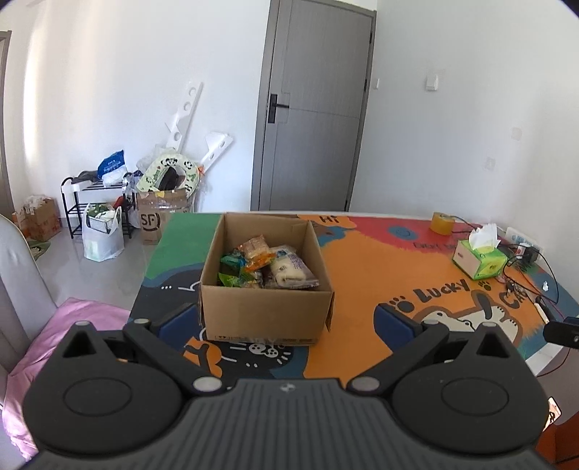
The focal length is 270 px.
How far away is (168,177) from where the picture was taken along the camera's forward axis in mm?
1660

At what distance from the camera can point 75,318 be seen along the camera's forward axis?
59.2cm

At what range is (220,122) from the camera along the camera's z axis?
1805 mm

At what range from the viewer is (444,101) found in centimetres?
110.0

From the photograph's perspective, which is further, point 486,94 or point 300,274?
point 486,94

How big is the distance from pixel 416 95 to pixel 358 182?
3.067 ft

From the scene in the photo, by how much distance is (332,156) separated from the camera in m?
2.117

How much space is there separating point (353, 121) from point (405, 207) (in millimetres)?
916

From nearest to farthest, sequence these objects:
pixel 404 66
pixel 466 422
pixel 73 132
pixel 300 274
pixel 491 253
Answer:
1. pixel 466 422
2. pixel 300 274
3. pixel 491 253
4. pixel 404 66
5. pixel 73 132

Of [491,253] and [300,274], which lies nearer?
[300,274]

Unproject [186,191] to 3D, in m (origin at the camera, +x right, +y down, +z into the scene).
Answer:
(-0.676, -0.340, 1.690)

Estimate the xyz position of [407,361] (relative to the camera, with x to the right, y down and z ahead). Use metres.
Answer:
(0.035, 0.035, 0.068)

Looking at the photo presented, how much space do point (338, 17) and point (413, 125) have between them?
111.9 centimetres

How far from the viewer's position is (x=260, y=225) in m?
0.462

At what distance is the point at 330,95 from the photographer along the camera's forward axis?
186.2 cm

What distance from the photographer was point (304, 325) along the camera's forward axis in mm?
312

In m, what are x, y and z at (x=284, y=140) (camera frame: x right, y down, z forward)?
(-0.024, -0.782, 1.979)

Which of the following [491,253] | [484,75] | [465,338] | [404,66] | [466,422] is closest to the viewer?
[466,422]

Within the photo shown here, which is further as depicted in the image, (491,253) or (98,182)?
(98,182)

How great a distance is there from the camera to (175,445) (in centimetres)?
3.8

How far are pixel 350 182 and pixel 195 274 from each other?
200.8 centimetres

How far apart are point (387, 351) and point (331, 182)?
200.7 cm

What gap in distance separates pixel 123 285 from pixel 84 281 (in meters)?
0.316
